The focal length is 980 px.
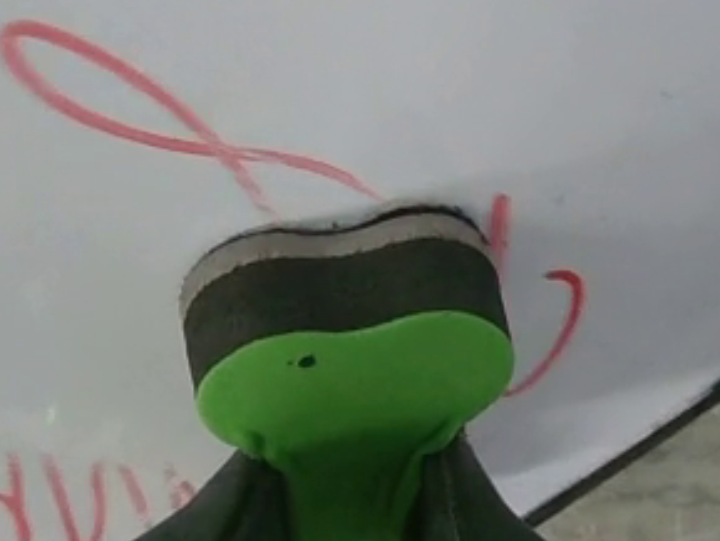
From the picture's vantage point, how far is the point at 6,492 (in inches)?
5.85

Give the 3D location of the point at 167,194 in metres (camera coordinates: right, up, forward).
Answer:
(-0.022, 0.008, 0.112)

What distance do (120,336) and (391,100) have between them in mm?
48

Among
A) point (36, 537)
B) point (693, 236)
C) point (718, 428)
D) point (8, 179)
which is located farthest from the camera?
point (718, 428)

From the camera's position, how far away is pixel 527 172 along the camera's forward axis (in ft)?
0.387

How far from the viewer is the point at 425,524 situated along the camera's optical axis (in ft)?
0.427

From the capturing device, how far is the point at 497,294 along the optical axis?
0.116 metres

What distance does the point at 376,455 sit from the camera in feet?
0.411

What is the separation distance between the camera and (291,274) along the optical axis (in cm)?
11.3

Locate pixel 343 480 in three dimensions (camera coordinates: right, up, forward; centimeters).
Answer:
(-0.2, -2.8, 12.8)

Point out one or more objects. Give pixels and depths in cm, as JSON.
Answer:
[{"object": "eraser", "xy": [348, 356], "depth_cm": 11.3}]

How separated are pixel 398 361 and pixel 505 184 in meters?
0.025

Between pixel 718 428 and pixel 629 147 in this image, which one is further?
pixel 718 428

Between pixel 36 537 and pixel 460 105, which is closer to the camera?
pixel 460 105

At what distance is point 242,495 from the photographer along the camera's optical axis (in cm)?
11.1

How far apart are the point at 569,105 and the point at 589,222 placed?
0.062ft

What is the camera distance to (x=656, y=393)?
0.156 metres
